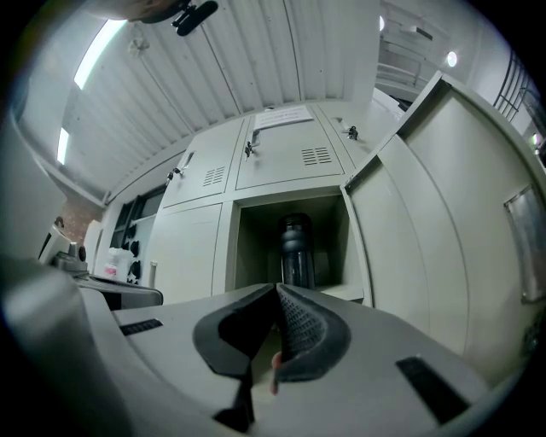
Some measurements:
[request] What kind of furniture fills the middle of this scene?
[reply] A set of pale metal lockers
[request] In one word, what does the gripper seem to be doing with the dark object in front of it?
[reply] Retrieving
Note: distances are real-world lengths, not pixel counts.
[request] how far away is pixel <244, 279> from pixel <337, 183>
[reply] ~298 millimeters
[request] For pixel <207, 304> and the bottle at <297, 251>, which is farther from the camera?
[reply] the bottle at <297, 251>
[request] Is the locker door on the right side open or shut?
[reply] The locker door on the right is swung open.
